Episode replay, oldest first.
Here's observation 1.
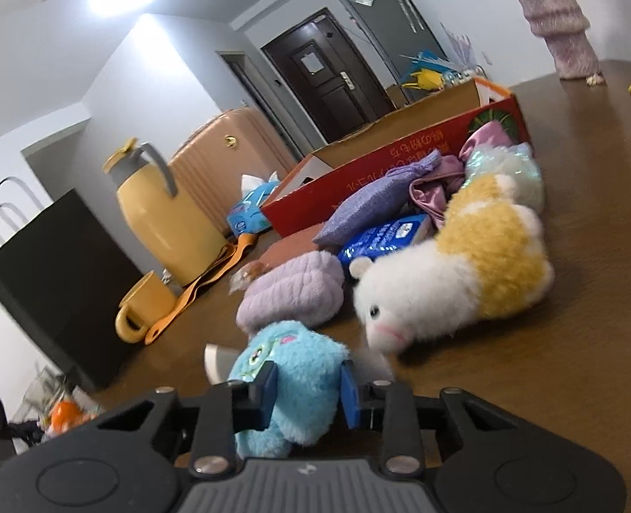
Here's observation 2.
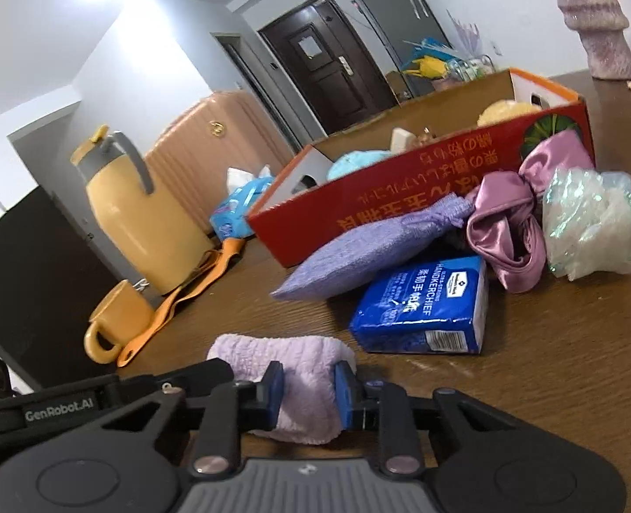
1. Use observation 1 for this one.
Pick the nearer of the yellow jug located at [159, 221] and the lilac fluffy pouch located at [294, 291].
The lilac fluffy pouch is closest.
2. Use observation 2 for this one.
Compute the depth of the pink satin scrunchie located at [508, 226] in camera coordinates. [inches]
The pink satin scrunchie located at [508, 226] sits about 6.6 inches away.
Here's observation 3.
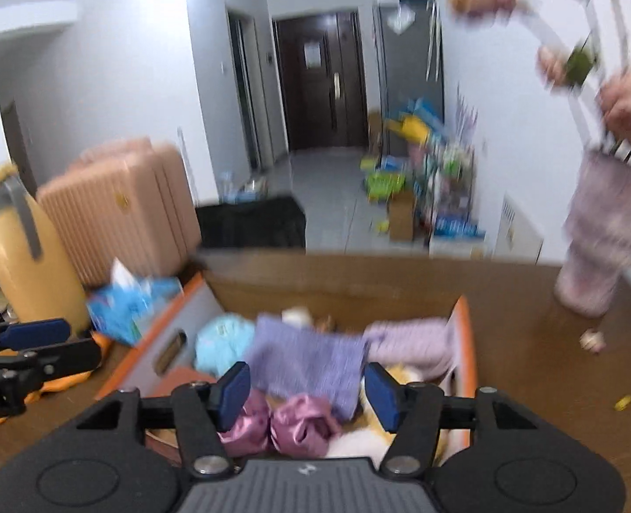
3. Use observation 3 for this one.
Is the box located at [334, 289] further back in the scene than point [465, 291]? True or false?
false
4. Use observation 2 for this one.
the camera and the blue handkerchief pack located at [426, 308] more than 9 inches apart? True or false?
false
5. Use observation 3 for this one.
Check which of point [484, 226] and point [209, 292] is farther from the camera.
Looks like point [484, 226].
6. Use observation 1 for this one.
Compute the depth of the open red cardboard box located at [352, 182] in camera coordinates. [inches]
The open red cardboard box located at [352, 182] sits about 13.9 inches away.
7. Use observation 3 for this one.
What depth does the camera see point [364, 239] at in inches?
It's about 87.5 inches away.
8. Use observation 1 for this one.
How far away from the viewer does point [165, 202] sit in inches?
It's roughly 22.6 inches from the lens.
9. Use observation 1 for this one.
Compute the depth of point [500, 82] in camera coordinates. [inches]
That's 58.1 inches.
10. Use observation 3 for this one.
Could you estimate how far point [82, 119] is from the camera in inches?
Close to 99.7 inches.
